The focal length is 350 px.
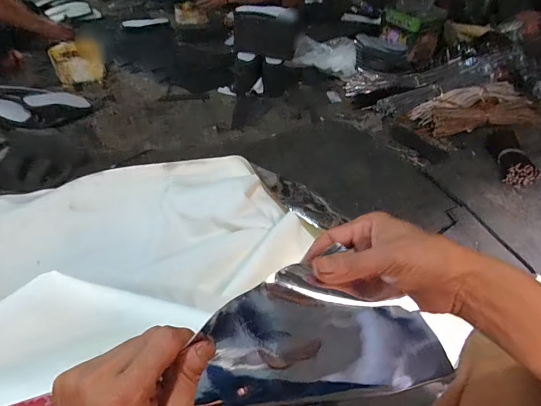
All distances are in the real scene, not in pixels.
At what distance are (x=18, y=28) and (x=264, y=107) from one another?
109.4cm

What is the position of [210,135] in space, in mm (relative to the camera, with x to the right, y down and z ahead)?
(-224, -253, 1317)

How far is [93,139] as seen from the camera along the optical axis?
123.7cm

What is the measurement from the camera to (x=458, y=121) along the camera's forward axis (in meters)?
1.372

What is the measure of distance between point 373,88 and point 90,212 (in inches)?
49.86

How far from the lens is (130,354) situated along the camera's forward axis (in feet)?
0.740

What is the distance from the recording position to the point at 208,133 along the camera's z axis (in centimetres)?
132.9

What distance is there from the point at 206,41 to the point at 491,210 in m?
1.622

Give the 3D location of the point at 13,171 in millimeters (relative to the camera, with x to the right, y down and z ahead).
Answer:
(-783, -95, 1068)

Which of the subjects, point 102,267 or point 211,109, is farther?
point 211,109

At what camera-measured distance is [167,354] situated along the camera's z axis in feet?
0.746

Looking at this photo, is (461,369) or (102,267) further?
(102,267)

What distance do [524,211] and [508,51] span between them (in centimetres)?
97.9

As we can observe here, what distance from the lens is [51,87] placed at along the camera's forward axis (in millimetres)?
1588

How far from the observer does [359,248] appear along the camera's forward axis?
12.27 inches

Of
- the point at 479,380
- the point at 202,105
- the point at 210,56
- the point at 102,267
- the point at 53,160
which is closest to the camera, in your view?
the point at 479,380

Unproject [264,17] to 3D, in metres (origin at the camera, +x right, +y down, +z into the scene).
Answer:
(-0.027, -0.797, 1.506)

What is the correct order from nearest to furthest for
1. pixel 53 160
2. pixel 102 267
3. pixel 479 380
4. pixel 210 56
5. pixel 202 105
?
pixel 479 380 < pixel 102 267 < pixel 53 160 < pixel 202 105 < pixel 210 56

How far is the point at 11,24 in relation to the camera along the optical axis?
1472mm

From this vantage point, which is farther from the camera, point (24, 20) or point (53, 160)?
point (24, 20)

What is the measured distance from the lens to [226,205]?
0.982 m

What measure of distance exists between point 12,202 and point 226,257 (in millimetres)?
613

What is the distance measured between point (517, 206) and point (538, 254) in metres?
0.164
